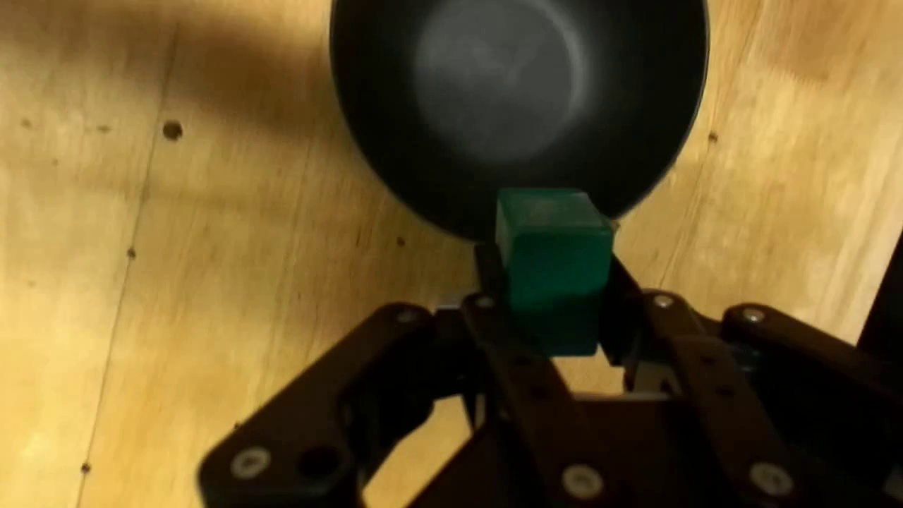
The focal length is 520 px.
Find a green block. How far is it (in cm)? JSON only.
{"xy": [557, 268], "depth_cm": 13.8}
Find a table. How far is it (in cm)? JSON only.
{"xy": [240, 339], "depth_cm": 29.2}
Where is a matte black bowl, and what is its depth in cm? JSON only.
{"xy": [381, 85], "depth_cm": 26.8}
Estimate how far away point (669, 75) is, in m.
0.27
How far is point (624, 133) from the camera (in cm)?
28.0
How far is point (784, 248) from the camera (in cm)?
33.1
